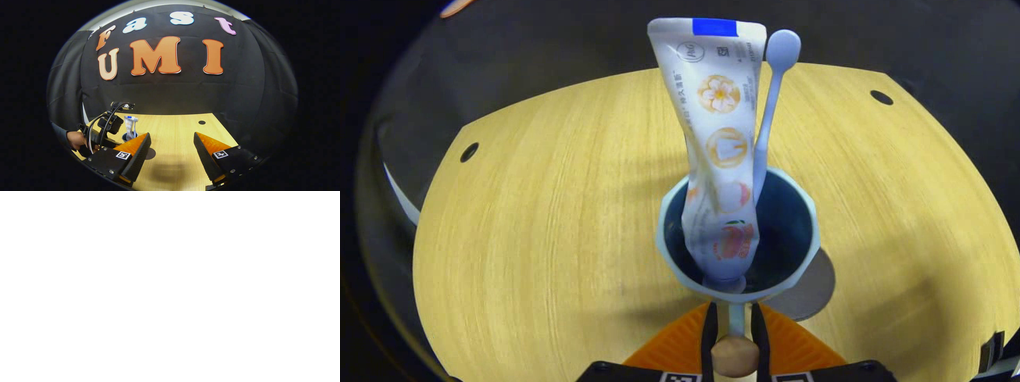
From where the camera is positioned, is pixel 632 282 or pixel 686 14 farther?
pixel 686 14

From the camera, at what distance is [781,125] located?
31.5 centimetres

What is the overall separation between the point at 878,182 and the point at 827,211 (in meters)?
0.101

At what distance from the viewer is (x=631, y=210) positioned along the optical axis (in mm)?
265

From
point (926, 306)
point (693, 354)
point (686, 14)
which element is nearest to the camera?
point (693, 354)

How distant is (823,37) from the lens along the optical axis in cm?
35.5

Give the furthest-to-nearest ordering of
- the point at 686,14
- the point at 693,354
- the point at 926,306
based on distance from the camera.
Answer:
the point at 686,14 → the point at 926,306 → the point at 693,354

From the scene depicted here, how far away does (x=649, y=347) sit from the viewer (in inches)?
3.40

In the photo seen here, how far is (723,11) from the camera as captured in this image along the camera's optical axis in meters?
0.324

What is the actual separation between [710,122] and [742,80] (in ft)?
0.081

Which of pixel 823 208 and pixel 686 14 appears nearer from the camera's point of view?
pixel 823 208

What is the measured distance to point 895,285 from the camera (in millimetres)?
172

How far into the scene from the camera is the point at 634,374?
6.1cm

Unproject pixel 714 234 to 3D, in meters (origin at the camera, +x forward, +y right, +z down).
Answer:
(0.113, 0.016, 0.023)

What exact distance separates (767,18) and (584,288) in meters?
0.538

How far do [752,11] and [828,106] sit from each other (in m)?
0.242

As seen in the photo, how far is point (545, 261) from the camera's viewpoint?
240 mm

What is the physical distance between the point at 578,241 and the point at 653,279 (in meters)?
0.096

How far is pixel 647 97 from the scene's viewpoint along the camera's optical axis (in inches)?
15.17

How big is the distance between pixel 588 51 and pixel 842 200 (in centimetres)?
49.1

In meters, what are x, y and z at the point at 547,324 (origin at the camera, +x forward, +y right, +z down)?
(0.199, -0.148, 0.151)

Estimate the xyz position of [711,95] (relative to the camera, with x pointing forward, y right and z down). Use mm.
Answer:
(90, 11, -43)
